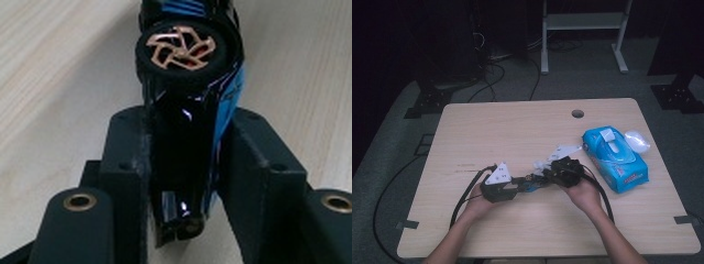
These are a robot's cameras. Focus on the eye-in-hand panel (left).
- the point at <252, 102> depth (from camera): 170 mm.
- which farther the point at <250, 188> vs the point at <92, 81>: The point at <92, 81>.
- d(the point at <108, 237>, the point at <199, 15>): 50 mm.
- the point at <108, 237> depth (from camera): 61 mm.
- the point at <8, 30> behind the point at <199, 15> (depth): 117 mm.
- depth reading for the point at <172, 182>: 88 mm.
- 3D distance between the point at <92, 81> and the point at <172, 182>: 104 mm.
